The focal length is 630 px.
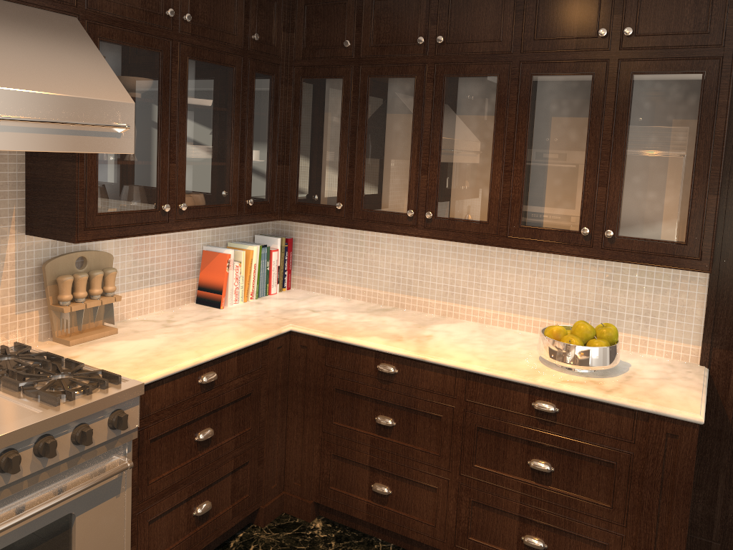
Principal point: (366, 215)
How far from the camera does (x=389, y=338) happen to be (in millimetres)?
2780

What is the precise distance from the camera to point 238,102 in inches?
115

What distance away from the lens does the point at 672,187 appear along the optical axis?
7.83ft

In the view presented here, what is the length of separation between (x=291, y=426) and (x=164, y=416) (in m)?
0.81

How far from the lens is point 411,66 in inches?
113

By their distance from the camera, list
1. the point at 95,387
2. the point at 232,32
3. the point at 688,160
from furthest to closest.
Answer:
1. the point at 232,32
2. the point at 688,160
3. the point at 95,387

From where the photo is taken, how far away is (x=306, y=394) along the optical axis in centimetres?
290

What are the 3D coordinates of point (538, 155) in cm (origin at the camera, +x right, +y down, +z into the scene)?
(72, -25, 263)

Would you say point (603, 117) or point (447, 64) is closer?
point (603, 117)

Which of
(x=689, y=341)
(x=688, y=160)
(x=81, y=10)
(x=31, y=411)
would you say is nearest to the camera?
(x=31, y=411)

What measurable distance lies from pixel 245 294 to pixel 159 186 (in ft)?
2.97

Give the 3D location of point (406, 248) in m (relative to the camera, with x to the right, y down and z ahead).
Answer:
(0.21, 0.17, 3.28)

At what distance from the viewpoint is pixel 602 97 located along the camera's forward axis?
2485 millimetres

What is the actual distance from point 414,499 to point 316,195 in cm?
148

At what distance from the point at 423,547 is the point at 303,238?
168cm

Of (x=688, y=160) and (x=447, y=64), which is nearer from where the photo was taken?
(x=688, y=160)

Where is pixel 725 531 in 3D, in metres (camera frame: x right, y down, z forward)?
(1.54, 1.36, 2.71)

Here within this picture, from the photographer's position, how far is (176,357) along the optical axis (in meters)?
2.39

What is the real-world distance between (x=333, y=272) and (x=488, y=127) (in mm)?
1273

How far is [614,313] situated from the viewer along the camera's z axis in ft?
9.18

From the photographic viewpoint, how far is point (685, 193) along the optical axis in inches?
93.2

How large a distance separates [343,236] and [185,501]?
154cm

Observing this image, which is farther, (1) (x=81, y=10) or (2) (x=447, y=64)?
(2) (x=447, y=64)
